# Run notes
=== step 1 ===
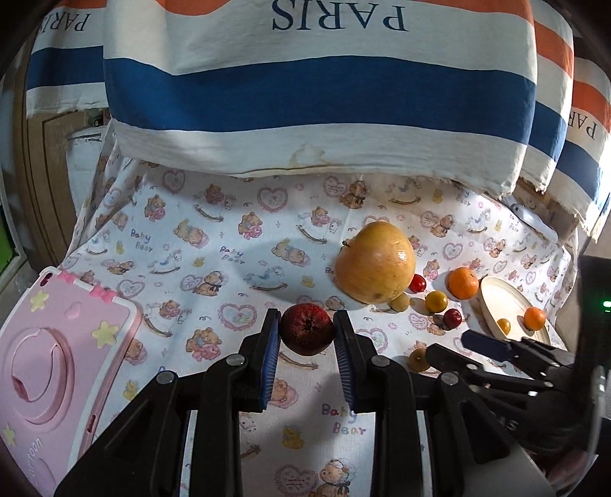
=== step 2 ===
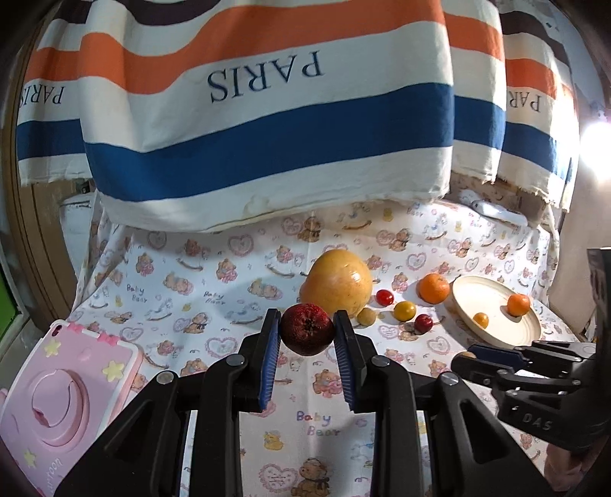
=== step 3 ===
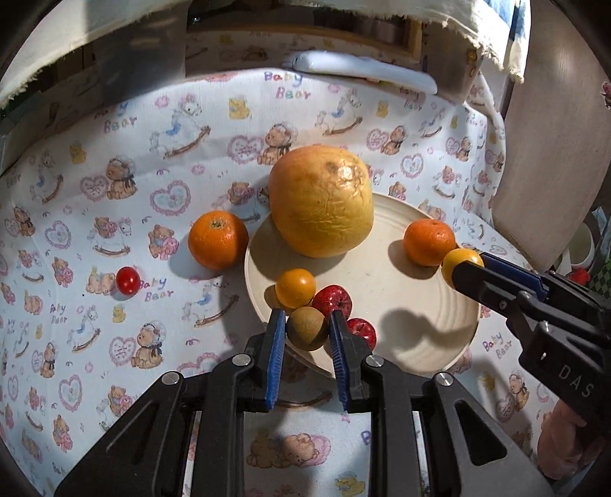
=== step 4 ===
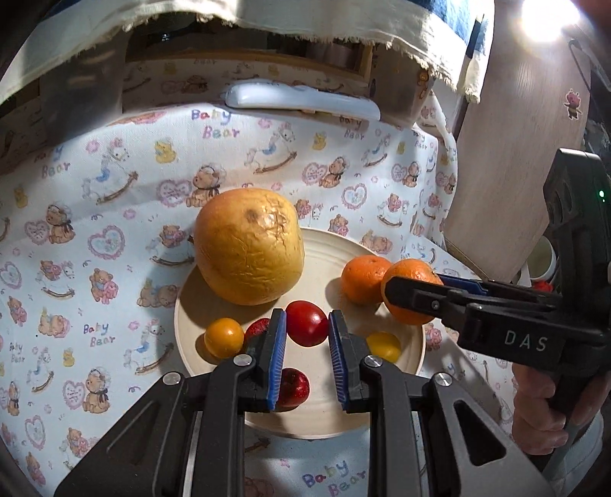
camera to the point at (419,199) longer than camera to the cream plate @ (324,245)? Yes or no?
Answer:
Yes
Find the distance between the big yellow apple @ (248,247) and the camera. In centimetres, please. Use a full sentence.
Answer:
The camera sees the big yellow apple @ (248,247) at a depth of 13.4 cm.
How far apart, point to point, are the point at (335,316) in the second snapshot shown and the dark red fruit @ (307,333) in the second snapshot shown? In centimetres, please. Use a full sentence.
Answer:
The real-world distance between the point at (335,316) in the second snapshot shown and the dark red fruit @ (307,333) in the second snapshot shown is approximately 1.9 cm.
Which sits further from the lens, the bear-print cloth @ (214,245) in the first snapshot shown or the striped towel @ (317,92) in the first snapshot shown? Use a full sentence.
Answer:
Of the pair the striped towel @ (317,92) in the first snapshot shown and the bear-print cloth @ (214,245) in the first snapshot shown, the one farther out is the bear-print cloth.
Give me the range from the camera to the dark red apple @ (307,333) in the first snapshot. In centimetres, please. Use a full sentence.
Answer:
The camera sees the dark red apple @ (307,333) in the first snapshot at a depth of 10.5 cm.
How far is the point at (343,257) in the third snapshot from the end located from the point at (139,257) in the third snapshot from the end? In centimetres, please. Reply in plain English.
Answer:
Straight-line distance, the point at (343,257) in the third snapshot from the end to the point at (139,257) in the third snapshot from the end: 29.0 cm.
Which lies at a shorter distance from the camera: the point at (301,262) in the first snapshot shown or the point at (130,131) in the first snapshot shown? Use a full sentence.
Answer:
Of the point at (301,262) in the first snapshot shown and the point at (130,131) in the first snapshot shown, the one in front from the camera's view is the point at (130,131) in the first snapshot shown.
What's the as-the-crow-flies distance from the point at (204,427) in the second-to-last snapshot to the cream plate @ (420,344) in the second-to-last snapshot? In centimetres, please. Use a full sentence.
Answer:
The real-world distance between the point at (204,427) in the second-to-last snapshot and the cream plate @ (420,344) in the second-to-last snapshot is approximately 15.3 cm.
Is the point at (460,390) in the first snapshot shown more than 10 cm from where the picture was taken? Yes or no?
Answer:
No
